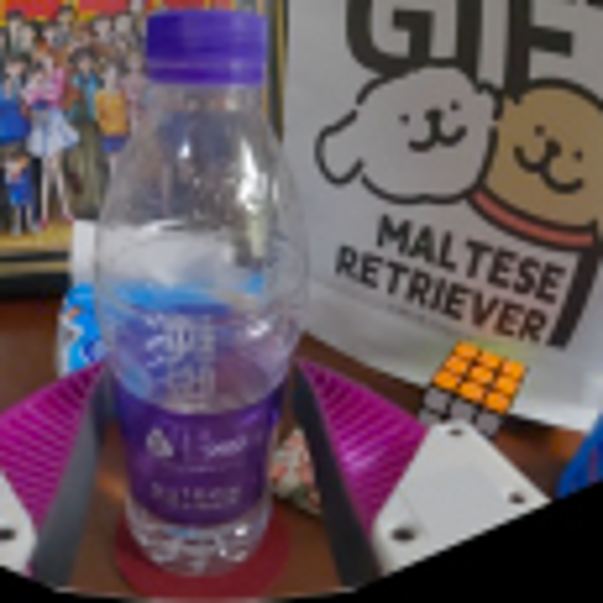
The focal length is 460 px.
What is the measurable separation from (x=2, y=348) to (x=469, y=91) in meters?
0.386

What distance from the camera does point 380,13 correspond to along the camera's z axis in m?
0.243

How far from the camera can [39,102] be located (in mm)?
320

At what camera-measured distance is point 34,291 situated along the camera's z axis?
0.372m

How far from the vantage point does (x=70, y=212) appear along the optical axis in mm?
367

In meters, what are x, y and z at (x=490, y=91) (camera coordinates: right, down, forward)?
(0.116, -0.112, 0.231)

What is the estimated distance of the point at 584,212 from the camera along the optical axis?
0.227 m

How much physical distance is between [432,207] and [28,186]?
331 mm

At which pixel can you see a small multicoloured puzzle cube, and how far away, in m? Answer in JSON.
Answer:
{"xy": [474, 380], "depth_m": 0.259}

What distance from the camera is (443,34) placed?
0.230 m

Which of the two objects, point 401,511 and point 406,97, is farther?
point 406,97

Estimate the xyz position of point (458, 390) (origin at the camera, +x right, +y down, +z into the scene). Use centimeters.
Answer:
(9.2, 5.5, 25.2)

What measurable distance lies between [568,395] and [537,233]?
0.120 meters

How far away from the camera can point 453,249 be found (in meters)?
0.283

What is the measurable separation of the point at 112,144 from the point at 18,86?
0.338 feet

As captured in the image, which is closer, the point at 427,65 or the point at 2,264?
the point at 427,65

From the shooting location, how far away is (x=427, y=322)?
312 mm

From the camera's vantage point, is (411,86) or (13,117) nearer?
(411,86)

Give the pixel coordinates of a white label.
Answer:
[201, 443]
